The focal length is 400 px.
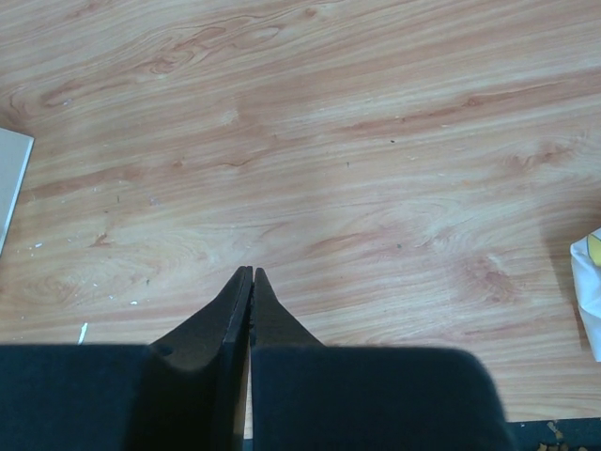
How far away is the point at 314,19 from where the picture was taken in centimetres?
35.9

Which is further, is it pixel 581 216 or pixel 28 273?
pixel 28 273

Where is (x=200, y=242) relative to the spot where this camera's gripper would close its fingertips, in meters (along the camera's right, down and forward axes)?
(-0.076, -0.002, 0.224)

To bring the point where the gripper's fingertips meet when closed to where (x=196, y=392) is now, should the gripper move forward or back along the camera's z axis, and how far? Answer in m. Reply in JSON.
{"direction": "back", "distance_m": 0.102}

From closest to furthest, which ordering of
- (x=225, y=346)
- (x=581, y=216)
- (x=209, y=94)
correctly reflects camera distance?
(x=225, y=346) → (x=581, y=216) → (x=209, y=94)

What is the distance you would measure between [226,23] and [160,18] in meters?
0.070

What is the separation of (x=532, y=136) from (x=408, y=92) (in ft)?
0.335

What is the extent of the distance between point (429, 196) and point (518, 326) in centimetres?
12.3

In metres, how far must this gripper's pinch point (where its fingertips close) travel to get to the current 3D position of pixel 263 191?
0.222

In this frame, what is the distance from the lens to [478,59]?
33.9 cm

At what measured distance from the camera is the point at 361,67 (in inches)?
13.89

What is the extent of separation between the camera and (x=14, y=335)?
15.81 inches

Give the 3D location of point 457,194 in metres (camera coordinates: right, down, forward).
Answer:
(0.127, -0.026, 0.340)

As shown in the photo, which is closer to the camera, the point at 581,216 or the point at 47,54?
the point at 581,216

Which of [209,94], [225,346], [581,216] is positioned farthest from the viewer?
[209,94]

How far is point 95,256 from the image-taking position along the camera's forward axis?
388mm

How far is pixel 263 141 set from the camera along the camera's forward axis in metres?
0.365

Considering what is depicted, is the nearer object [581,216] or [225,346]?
[225,346]

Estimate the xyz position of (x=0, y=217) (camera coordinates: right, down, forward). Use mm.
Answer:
(-311, -8, 390)

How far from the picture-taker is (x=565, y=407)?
1.073 ft

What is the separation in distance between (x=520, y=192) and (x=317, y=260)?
0.171 meters

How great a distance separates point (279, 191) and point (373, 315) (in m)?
0.134

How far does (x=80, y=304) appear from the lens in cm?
39.0

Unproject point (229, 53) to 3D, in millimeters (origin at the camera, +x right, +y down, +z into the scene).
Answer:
(-67, -161, 370)

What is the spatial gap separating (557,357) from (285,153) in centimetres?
27.1

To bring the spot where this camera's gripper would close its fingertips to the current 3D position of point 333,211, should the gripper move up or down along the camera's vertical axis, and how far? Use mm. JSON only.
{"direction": "up", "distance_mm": 30}

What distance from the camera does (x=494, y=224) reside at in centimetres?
33.6
